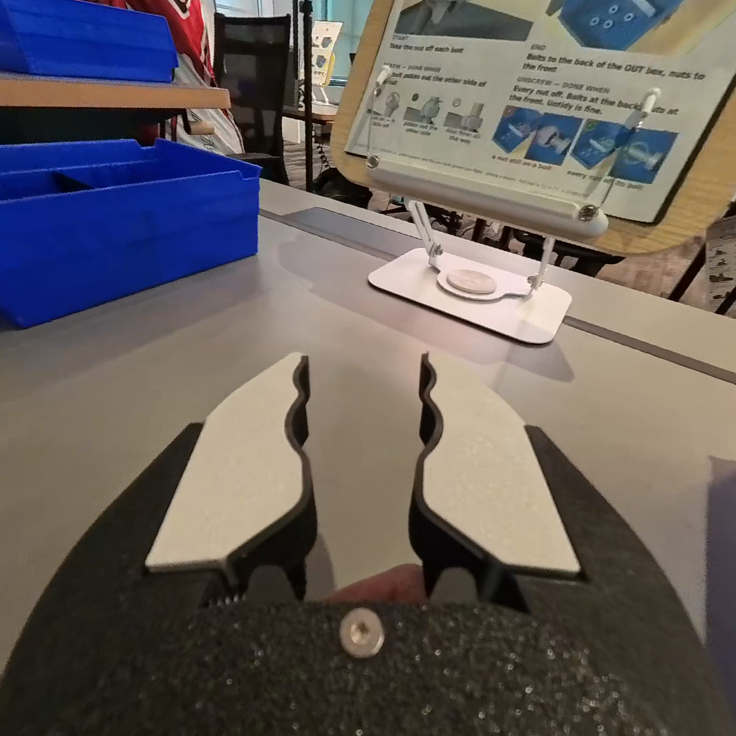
> Of the two, pixel (705, 549) and pixel (238, 54), which one is farther back?
Pixel (238, 54).
> Estimate the distance between the camera and pixel (28, 552).
174 mm.
> Along the viewing direction, how far away is pixel (148, 476)?
76 mm.
> Please tell me the depth of pixel (592, 542) as seen from the camera.
64 mm.
> If I'm looking through this camera, how far away is pixel (566, 550)?
63 mm.
